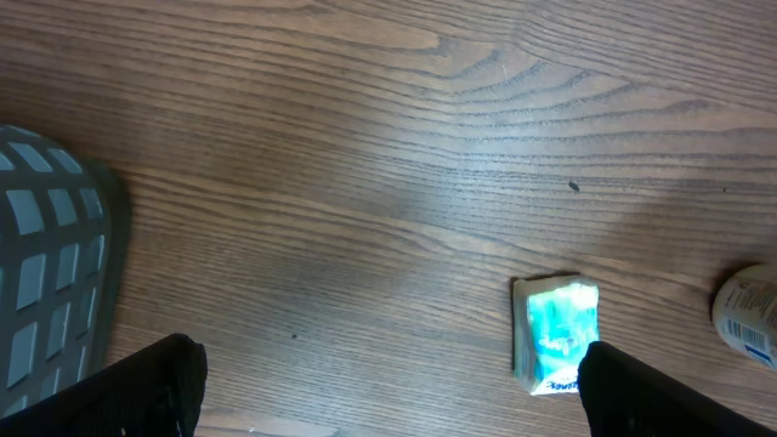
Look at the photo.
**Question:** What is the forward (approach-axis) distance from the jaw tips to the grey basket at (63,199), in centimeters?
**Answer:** approximately 9.9 cm

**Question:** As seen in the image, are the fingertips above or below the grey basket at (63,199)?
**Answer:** below

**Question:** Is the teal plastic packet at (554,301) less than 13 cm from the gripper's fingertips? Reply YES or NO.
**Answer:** NO

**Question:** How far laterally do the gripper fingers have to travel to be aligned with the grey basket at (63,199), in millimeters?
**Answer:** left: 154 mm

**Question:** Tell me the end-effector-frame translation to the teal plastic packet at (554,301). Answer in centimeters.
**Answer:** right: 10.5 cm; down: 8.4 cm; forward: 13.1 cm

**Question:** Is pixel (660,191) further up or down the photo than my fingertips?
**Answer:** up

